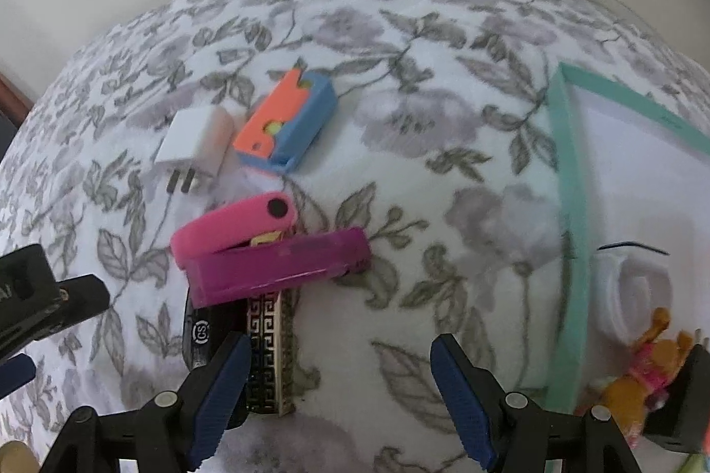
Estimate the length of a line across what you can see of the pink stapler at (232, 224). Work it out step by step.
Actual size ≈ 1.7 cm
Opposite edges: (226, 205), (239, 246)
Size in pixels = √((239 - 226)² + (246 - 205)²) = 43 px
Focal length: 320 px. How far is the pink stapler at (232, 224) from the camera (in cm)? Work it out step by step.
Depth = focal length × actual size / size in pixels = 320 × 1.7 / 43 = 12.7 cm
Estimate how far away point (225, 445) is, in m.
0.130
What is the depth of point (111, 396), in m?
0.147
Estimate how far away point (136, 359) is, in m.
0.153
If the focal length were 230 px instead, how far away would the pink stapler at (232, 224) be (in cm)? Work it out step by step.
Depth = focal length × actual size / size in pixels = 230 × 1.7 / 43 = 9.1 cm
